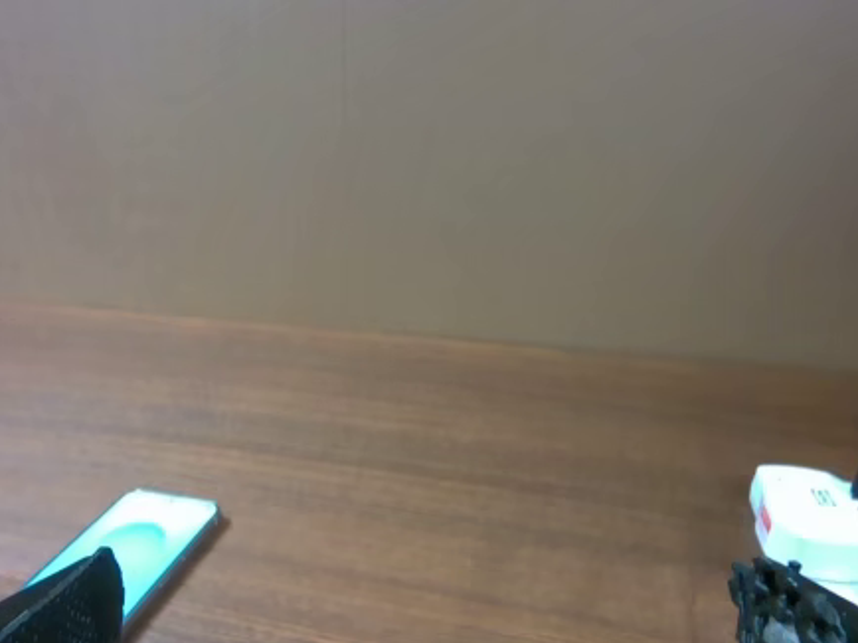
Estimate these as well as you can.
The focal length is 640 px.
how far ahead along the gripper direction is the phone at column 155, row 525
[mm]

229 mm

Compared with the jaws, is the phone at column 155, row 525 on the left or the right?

left

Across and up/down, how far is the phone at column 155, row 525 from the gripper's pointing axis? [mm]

left: 166 mm / down: 178 mm

